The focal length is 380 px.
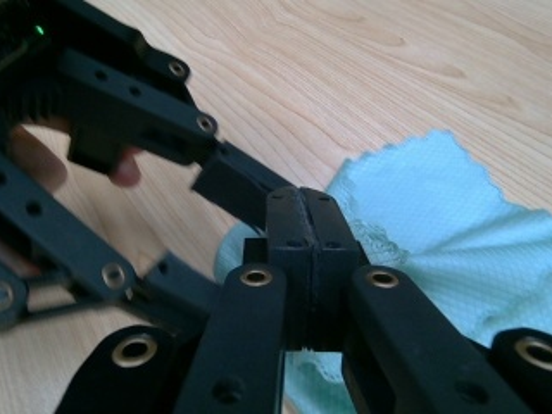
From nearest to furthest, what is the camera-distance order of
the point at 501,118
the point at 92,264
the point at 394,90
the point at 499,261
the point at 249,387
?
the point at 249,387 → the point at 92,264 → the point at 499,261 → the point at 501,118 → the point at 394,90

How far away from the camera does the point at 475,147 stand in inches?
8.22

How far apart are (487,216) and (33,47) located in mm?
192

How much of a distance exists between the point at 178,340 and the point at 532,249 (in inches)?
6.07

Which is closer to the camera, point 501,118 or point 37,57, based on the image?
point 37,57

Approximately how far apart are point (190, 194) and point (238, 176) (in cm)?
11.3

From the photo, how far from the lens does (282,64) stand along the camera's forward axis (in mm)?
269

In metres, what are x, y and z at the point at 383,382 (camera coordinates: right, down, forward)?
(0.019, 0.030, 0.065)

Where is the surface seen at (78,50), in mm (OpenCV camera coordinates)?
(-53, -42, 99)

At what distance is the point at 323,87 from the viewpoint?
251 millimetres

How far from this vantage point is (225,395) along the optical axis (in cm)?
4.8

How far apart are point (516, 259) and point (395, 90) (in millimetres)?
132

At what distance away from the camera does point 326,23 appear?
11.44 inches

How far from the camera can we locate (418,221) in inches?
7.35

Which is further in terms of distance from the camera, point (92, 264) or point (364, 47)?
point (364, 47)

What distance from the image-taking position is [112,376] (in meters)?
0.051

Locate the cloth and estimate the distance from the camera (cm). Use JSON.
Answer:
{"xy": [454, 233], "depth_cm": 18.1}

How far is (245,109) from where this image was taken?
249 mm
